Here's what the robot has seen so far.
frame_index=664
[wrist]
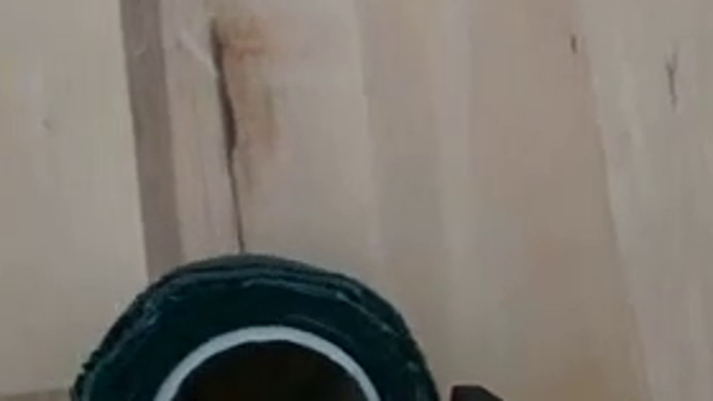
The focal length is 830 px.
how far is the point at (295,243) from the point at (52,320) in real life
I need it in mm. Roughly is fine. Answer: about 46 millimeters
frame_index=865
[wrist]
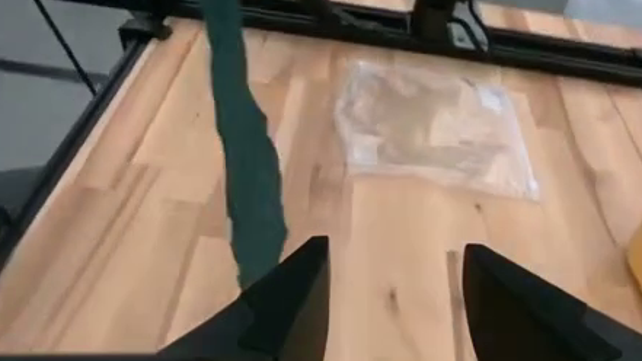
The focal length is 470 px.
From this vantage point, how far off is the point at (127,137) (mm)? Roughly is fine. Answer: about 487 millimeters
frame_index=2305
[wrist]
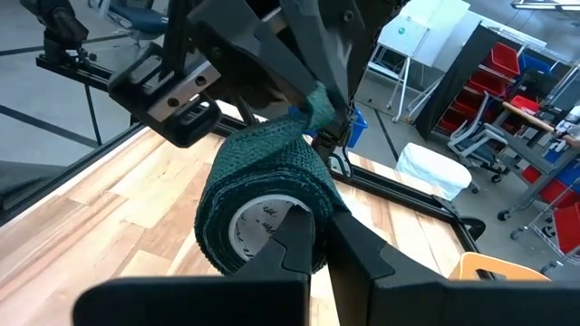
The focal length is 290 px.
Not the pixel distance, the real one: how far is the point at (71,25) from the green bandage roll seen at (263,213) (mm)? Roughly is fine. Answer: about 708 millimeters
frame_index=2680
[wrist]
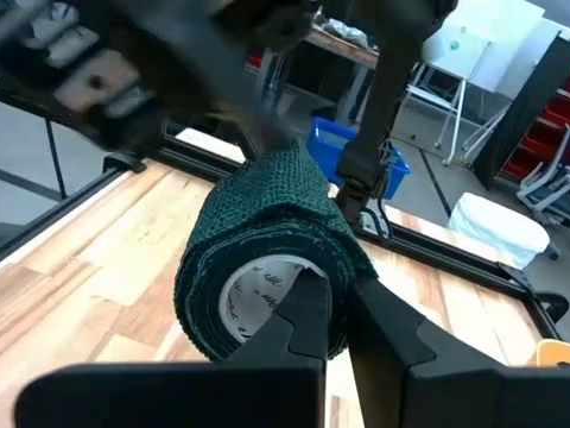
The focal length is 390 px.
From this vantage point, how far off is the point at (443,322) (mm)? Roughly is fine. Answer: about 552 millimeters
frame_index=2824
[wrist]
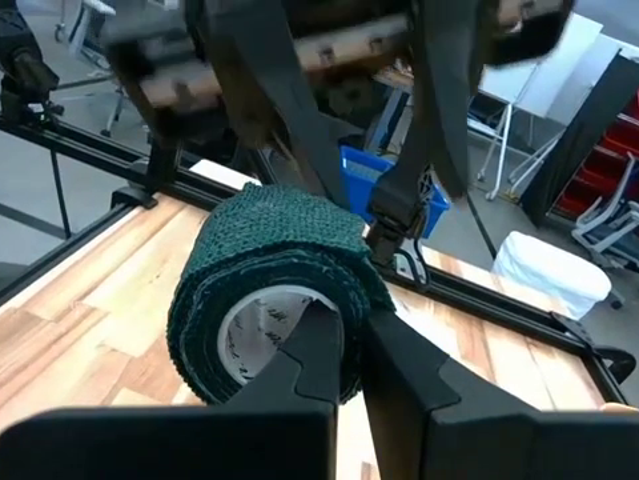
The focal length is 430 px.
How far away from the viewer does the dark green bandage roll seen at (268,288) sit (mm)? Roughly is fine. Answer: about 98 millimeters
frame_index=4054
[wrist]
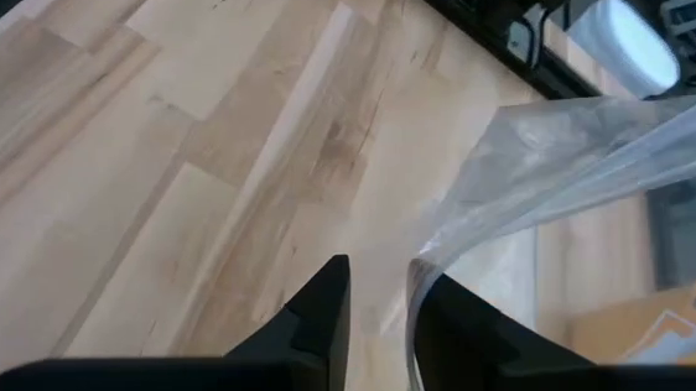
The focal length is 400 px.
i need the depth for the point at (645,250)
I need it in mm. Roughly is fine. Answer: about 556 millimeters
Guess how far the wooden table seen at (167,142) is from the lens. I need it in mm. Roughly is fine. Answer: about 282 millimeters
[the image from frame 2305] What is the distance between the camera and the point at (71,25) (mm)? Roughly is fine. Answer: about 578 millimeters
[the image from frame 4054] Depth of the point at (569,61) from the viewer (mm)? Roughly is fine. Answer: about 633 millimeters
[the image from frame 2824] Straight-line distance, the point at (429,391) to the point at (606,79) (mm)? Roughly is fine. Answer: about 4760 millimeters
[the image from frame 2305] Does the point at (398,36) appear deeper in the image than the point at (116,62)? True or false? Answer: true
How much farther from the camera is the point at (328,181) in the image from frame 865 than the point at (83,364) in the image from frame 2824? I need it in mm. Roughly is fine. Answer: 97 millimeters
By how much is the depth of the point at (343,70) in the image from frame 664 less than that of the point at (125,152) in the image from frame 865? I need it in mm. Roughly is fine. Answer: 318 millimeters
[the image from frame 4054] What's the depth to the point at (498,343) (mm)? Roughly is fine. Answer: about 63 millimeters
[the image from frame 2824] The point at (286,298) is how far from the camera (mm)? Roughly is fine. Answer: about 99 millimeters
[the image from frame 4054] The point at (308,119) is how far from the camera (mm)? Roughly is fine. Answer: about 350 millimeters
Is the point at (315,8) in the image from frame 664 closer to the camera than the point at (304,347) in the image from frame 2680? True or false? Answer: false
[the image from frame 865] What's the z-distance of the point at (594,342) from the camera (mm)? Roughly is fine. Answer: about 60 millimeters
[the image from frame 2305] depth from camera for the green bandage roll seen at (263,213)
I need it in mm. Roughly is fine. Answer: about 97 millimeters
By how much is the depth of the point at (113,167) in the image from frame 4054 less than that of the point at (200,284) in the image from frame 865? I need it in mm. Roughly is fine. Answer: 127 millimeters
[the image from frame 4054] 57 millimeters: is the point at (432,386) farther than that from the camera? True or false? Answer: true
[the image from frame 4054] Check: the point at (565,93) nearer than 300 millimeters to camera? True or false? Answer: false
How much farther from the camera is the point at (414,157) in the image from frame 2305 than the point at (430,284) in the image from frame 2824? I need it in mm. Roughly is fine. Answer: 1083 millimeters
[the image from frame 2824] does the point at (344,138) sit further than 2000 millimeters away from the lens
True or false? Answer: true
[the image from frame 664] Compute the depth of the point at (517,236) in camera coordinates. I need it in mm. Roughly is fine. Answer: about 152 millimeters
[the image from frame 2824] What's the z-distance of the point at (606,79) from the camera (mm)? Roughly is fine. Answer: about 3839 millimeters
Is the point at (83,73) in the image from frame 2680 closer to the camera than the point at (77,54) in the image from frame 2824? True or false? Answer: true
